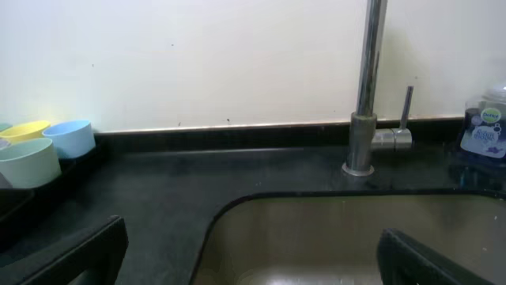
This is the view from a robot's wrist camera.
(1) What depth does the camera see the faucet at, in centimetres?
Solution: 39.8
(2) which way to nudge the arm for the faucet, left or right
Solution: right
